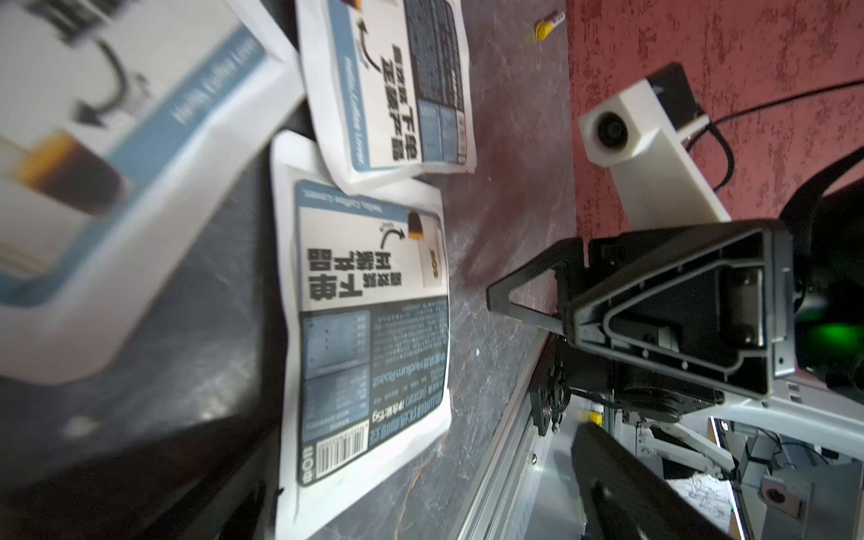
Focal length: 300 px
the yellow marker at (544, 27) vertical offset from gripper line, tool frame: Up: 15.9 cm
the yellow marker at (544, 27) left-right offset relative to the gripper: Right: 12.9 cm
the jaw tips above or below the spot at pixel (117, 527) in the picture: Above
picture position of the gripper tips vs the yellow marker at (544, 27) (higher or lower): Lower
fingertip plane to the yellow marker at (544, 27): 35.1 cm
